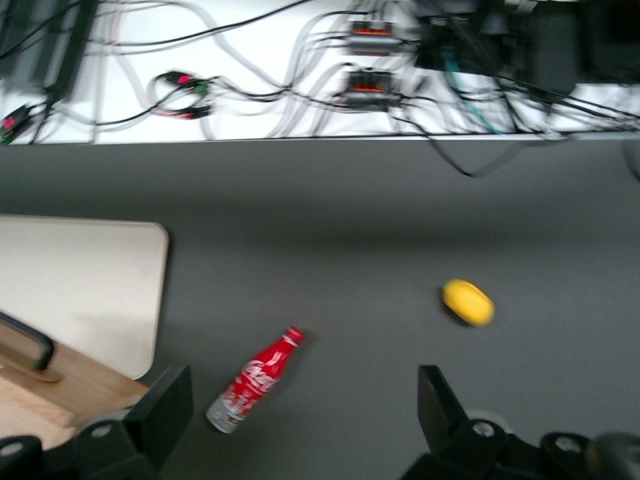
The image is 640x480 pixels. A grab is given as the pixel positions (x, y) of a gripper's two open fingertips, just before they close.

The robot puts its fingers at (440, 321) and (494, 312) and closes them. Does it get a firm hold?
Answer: No

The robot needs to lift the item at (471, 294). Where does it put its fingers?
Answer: [[452, 320], [479, 285]]

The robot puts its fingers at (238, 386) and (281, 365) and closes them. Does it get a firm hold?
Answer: No

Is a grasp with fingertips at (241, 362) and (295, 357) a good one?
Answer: Yes

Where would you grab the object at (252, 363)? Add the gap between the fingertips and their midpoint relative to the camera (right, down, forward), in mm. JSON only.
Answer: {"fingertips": [[242, 362], [274, 392]], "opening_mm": 73, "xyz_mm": [-107, 222, 624]}

